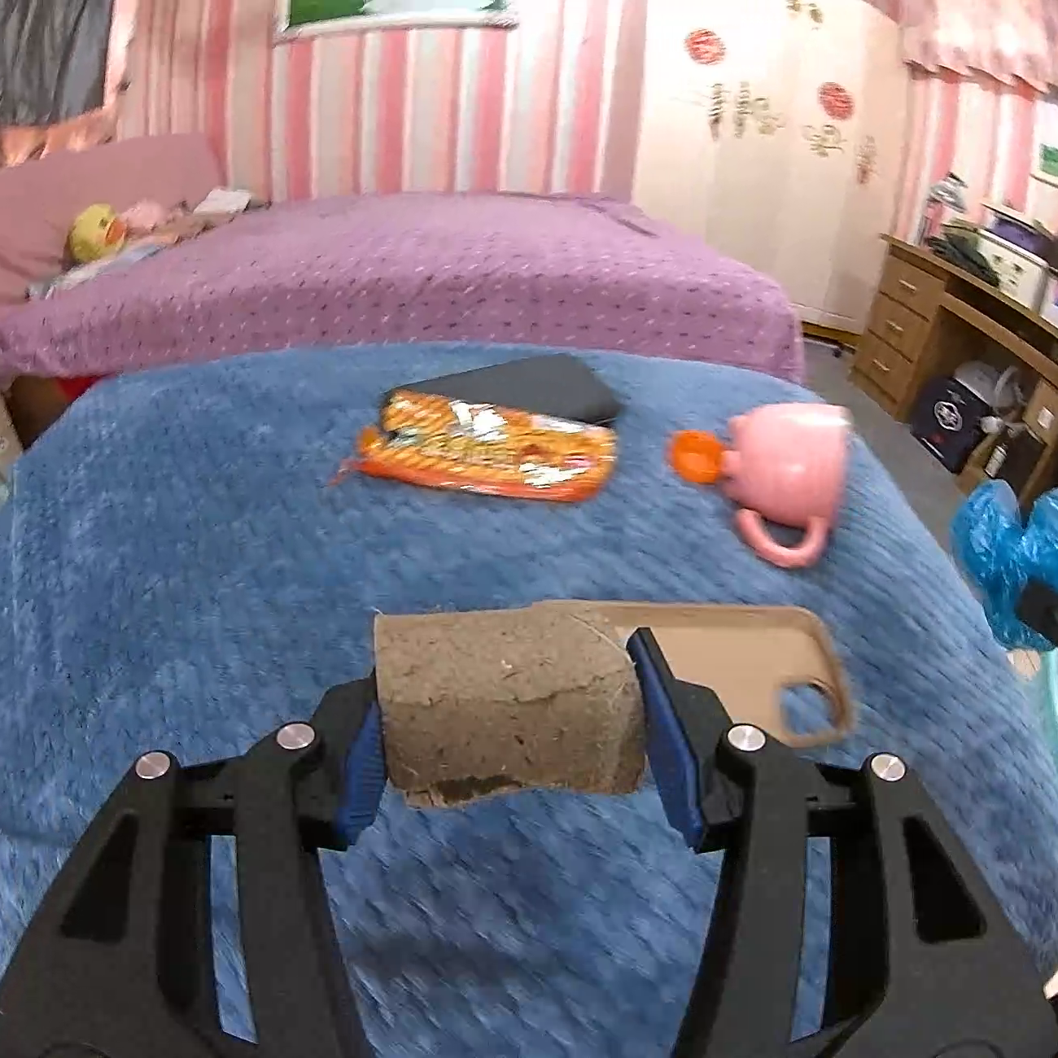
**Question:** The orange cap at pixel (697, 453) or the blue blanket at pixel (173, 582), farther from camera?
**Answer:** the orange cap

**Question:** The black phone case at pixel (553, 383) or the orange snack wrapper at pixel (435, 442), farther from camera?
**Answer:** the black phone case

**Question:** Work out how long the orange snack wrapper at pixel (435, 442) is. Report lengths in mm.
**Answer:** roughly 149 mm

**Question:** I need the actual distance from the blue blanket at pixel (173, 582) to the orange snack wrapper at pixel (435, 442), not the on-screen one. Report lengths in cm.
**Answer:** roughly 16.9 cm

